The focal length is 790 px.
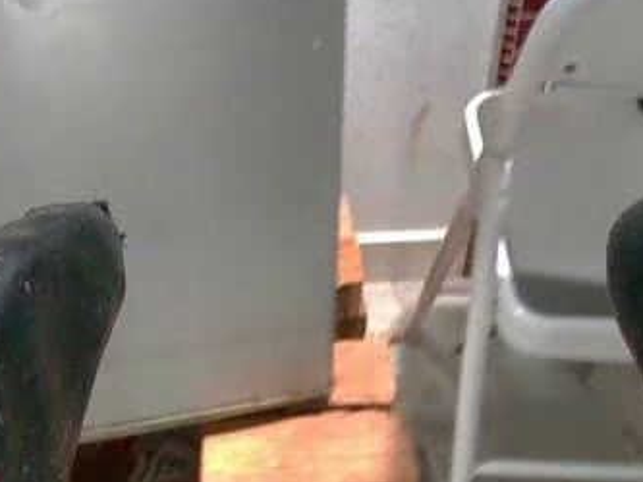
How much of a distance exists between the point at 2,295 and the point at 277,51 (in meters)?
0.495

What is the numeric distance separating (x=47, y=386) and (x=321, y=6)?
48.9cm

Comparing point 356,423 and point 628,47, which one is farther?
point 356,423

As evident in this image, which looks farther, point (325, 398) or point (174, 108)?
point (325, 398)

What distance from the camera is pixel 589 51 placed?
1.638 feet

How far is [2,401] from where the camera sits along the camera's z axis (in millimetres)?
67

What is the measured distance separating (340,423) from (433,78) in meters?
0.496

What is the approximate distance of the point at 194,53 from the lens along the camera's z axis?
53.1 centimetres

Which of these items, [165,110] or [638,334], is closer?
[638,334]

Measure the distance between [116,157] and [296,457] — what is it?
38.1cm

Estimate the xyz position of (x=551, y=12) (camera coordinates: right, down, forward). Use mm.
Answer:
(143, -143, 474)

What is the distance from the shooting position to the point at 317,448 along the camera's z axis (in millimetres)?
798

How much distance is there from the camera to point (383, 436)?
80.0cm

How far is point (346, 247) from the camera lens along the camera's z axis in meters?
1.005

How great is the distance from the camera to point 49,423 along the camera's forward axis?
0.078m

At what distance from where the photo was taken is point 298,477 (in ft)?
2.547

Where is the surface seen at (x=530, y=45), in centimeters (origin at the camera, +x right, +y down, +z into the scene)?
(13.7, -13.0, 50.5)

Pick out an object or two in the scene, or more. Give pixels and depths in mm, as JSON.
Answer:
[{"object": "fridge", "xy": [80, 68], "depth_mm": 518}]
